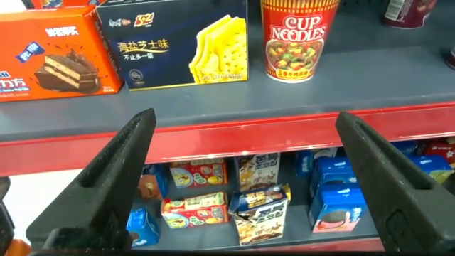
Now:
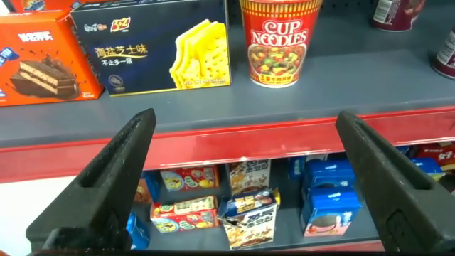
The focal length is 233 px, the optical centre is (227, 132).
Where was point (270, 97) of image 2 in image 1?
[287, 91]
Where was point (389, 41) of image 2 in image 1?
[402, 38]
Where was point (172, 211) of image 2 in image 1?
[183, 207]
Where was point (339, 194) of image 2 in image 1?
[348, 190]
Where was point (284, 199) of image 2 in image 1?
[294, 195]
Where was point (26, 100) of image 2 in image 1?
[48, 94]
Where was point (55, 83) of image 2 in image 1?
[78, 77]
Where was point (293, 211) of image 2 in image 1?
[302, 208]
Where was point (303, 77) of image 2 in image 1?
[319, 72]
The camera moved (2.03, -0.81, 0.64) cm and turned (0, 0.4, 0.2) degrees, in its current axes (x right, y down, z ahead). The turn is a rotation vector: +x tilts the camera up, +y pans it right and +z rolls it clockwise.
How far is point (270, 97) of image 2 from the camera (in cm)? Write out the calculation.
Same point in image 1: (287, 91)
Lens distortion: small
Corrected for the turn = (287, 91) rotated by (0, -0.4, -0.2) degrees = (285, 91)
Disparity in x = 285 - 270 = 15 px
Pixels from centre = 285 - 227 = 58 px
Depth = (focal length · move right - pixels from centre · move ahead) / disparity = (233 · 2.03 - 58 · 0.64) / 15 = (472.99 - 37.12) / 15 = 435.87 / 15 = 29.1 cm
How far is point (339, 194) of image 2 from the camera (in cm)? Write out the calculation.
Same point in image 1: (348, 190)
Lens distortion: small
Corrected for the turn = (348, 190) rotated by (0, -0.4, -0.2) degrees = (346, 189)
Disparity in x = 346 - 339 = 7 px, too small to triangulate
Depth by eye ≈ 49.4 cm
